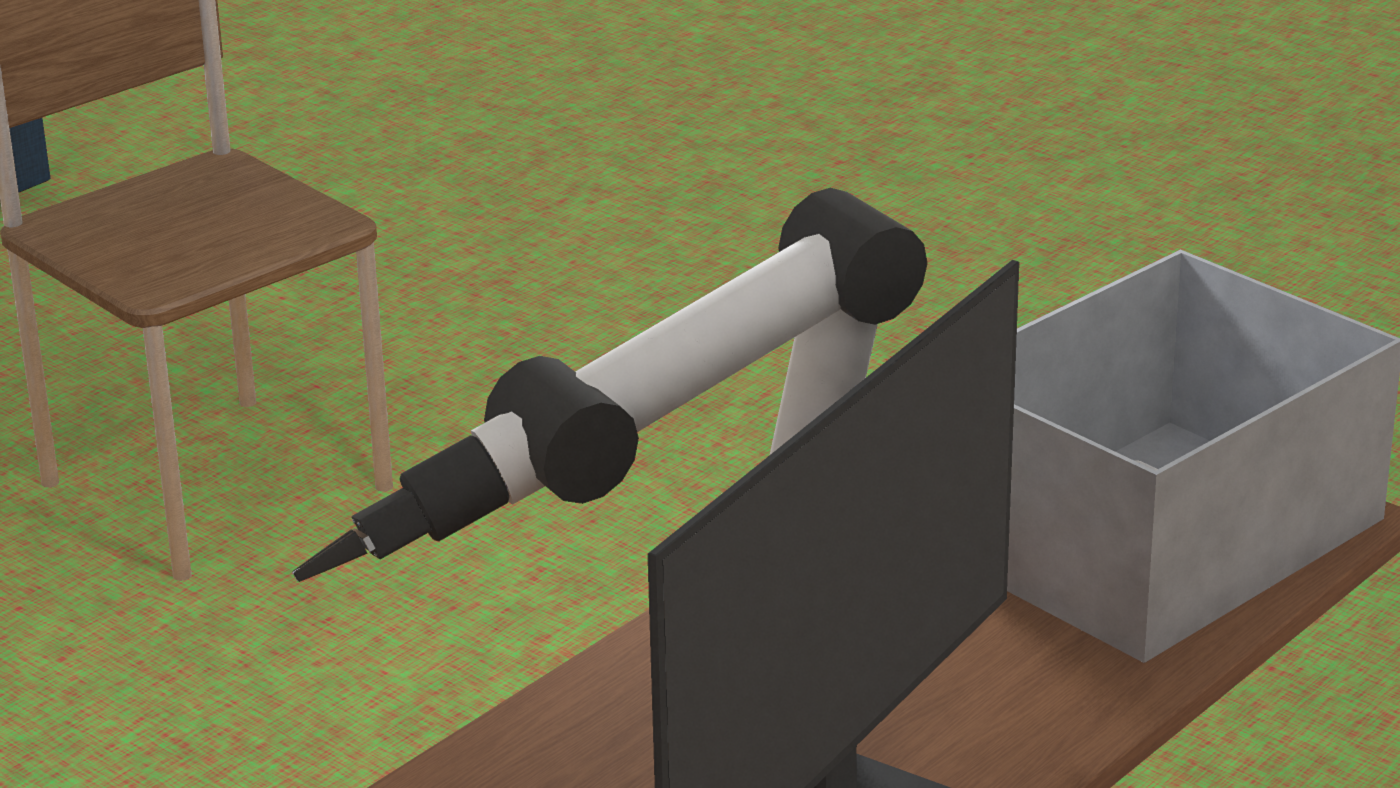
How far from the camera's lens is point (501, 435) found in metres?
2.60

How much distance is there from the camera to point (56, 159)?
19.300ft

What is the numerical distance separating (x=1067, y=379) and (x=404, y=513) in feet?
3.15

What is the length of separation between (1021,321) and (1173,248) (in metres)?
0.41

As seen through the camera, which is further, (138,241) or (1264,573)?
(138,241)

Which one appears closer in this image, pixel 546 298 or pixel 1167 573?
pixel 1167 573

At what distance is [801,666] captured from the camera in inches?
102.17

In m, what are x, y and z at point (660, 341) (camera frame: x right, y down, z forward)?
(-0.035, -0.047, 2.665)

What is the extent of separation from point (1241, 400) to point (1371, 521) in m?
0.21

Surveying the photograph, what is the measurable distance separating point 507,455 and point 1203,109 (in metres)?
3.65

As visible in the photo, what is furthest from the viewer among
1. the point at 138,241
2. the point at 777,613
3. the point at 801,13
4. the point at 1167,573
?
the point at 801,13

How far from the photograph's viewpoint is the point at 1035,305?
526.4 cm

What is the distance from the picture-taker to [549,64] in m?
6.26

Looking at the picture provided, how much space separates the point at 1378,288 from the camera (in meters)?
5.30

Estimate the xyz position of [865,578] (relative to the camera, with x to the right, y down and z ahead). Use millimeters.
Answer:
(147, 164, 2659)

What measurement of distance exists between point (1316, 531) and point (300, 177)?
119.63 inches

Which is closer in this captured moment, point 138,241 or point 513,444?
point 513,444

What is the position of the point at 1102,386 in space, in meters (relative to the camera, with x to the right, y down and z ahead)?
(0.446, -0.008, 3.321)

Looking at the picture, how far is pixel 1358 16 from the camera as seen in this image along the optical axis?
6.41m

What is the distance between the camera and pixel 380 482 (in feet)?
15.54

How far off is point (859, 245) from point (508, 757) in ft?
2.01

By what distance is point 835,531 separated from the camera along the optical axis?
8.477 ft

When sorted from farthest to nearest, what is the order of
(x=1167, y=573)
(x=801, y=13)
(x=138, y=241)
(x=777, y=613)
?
(x=801, y=13), (x=138, y=241), (x=1167, y=573), (x=777, y=613)
